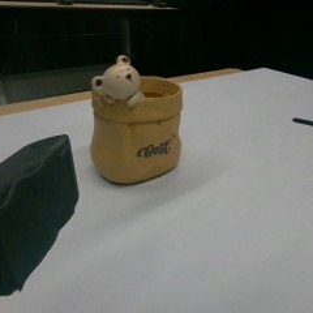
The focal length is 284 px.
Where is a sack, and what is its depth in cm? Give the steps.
Location: (136, 129)
Edges: (95, 119), (179, 121)
Size in pixels = sqrt((179 - 95)**2 + (121 - 119)**2) = 84 px
Actual size ~ 7.1 cm
Depth = focal length * actual size / size in pixels = 284 * 7.1 / 84 = 24.0 cm
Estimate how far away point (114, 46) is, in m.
1.89
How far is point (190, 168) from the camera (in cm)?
28.0
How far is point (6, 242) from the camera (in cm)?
5.8
